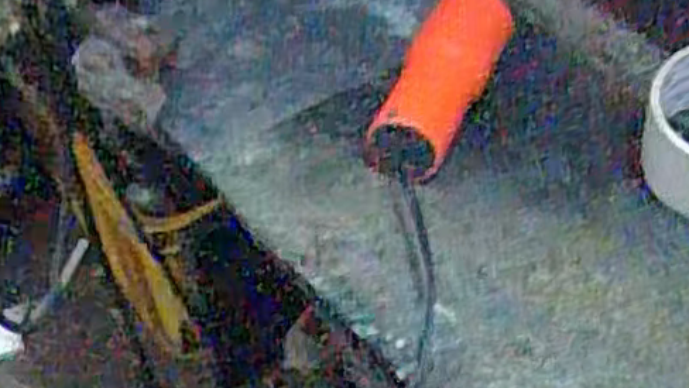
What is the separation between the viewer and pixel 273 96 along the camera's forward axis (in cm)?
54.0

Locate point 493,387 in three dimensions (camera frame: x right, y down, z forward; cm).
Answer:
(6.4, 8.4, 40.4)

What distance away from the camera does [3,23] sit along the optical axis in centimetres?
65.6

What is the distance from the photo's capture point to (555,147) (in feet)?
1.644

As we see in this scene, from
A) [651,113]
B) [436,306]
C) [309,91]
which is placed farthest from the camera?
[309,91]

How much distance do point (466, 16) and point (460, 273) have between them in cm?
16.7

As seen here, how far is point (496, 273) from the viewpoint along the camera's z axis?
0.449 metres

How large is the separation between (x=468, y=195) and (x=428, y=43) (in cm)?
10.5

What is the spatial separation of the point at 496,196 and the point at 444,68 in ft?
0.296

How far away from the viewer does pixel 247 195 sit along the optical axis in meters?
0.490

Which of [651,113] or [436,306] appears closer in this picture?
[436,306]

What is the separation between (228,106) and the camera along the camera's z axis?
543 millimetres

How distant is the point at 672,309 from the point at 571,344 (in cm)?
5.8

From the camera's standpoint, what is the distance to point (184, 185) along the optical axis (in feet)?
1.679

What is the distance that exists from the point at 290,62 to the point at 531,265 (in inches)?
7.67

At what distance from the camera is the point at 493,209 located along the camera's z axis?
18.58 inches

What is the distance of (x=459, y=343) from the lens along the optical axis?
422 mm

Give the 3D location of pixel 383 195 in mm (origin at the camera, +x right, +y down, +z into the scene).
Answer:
(20, 1, 476)

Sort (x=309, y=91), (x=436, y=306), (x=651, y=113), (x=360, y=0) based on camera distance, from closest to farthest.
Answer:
(x=436, y=306) < (x=651, y=113) < (x=309, y=91) < (x=360, y=0)

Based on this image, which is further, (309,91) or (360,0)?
(360,0)

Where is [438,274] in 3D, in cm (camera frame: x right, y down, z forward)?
(4.4, 3.8, 44.5)

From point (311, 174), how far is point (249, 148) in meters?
0.042

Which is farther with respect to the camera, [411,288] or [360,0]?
[360,0]
